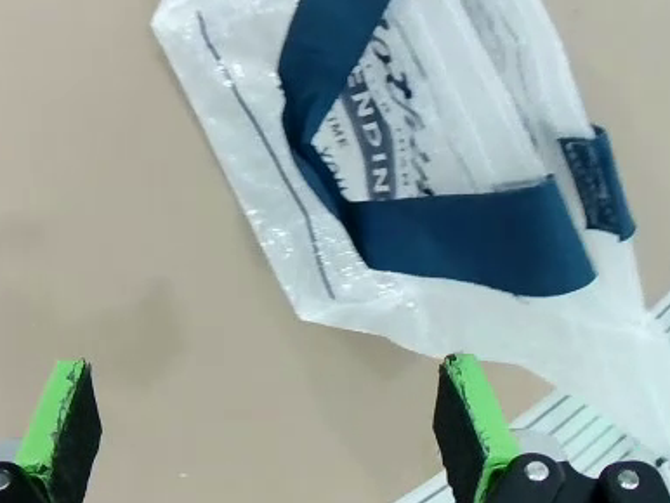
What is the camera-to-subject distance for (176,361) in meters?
0.421

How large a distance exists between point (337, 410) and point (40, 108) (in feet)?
0.998

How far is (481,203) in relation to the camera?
223mm

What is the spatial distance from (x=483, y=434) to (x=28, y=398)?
1.197ft

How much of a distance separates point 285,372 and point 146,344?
0.333 ft

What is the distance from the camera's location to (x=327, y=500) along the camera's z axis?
0.464 m

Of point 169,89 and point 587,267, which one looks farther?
point 169,89

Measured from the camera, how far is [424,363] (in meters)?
0.488

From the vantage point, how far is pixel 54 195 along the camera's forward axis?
38.9 centimetres

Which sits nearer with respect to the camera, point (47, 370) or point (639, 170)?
point (47, 370)

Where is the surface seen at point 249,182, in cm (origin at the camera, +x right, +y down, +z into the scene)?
(-6.0, -4.8, 43.4)

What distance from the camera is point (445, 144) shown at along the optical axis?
23.2 cm

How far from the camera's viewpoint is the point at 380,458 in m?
0.478

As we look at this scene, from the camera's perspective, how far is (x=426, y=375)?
0.489 metres

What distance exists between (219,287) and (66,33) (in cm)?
20.7

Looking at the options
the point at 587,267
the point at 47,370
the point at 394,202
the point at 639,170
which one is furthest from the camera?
the point at 639,170

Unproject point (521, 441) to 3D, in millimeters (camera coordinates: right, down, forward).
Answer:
(36, 36, 113)

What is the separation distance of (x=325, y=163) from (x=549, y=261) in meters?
0.157

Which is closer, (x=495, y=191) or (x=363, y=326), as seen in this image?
(x=495, y=191)

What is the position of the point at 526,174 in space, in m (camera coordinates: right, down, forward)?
(0.063, -0.025, 0.200)

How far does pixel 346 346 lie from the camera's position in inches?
18.26

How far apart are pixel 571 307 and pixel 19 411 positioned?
0.352m

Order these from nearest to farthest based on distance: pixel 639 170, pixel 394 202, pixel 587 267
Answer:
1. pixel 587 267
2. pixel 394 202
3. pixel 639 170
